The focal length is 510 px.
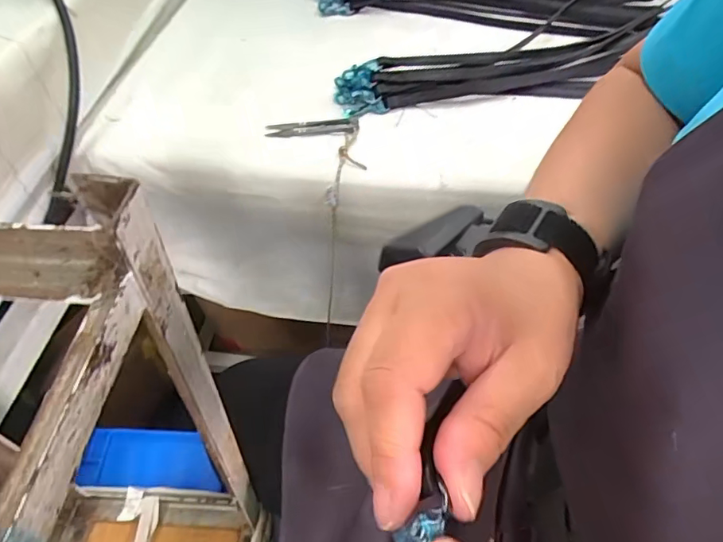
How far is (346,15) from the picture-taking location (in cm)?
80.4

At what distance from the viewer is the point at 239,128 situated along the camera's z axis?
1163 millimetres

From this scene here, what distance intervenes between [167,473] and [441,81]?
62.3cm

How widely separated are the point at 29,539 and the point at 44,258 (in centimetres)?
13.1

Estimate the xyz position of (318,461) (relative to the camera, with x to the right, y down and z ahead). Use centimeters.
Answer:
(-3.7, 16.6, 44.2)

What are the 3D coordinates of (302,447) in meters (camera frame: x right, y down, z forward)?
(-0.052, 0.156, 0.450)

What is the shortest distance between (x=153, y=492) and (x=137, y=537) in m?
0.048

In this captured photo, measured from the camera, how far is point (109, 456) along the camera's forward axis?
658mm

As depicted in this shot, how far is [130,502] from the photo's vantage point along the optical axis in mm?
581

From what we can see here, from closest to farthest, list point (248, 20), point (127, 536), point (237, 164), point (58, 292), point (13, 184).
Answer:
point (58, 292) < point (13, 184) < point (127, 536) < point (248, 20) < point (237, 164)

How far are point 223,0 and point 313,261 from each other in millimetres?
524

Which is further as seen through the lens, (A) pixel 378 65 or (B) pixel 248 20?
(B) pixel 248 20

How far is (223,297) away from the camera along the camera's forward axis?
2.283 feet

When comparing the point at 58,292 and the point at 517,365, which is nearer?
the point at 517,365

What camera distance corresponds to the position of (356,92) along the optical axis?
61.0 cm

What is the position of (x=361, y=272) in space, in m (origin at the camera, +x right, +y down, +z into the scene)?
(0.000, 0.002, 0.662)

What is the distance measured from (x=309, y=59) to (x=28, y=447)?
0.906 meters

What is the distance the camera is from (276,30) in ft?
2.933

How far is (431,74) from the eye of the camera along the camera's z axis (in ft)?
2.016

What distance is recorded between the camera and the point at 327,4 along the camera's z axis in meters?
0.812

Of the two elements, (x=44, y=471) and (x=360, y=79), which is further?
(x=360, y=79)

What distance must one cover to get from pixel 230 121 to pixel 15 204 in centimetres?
68.9

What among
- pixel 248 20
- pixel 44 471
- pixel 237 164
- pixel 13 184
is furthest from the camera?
pixel 237 164
